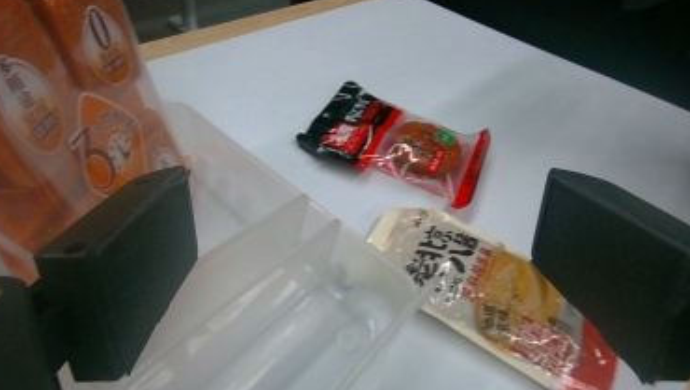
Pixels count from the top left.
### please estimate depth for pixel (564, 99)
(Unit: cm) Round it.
~48 cm

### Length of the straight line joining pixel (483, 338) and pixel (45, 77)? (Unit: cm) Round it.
~25 cm

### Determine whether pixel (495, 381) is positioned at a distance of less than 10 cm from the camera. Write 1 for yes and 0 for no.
0

